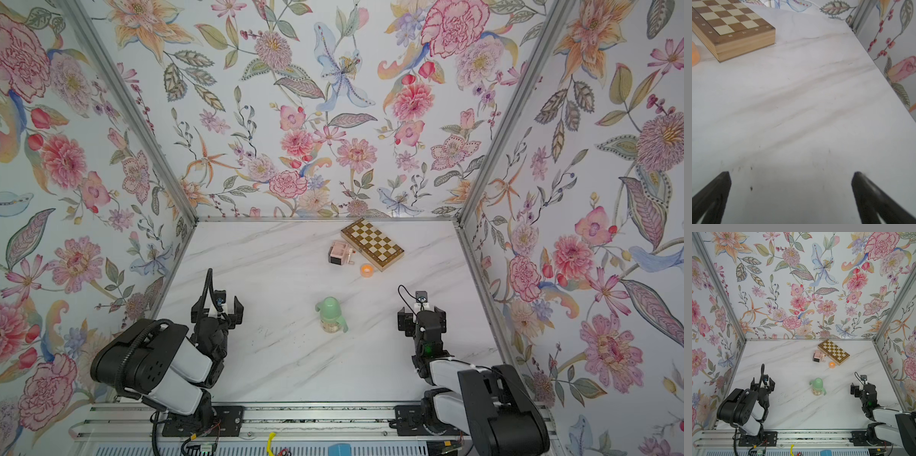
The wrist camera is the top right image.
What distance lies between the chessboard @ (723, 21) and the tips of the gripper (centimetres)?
Approximately 29.1 cm.
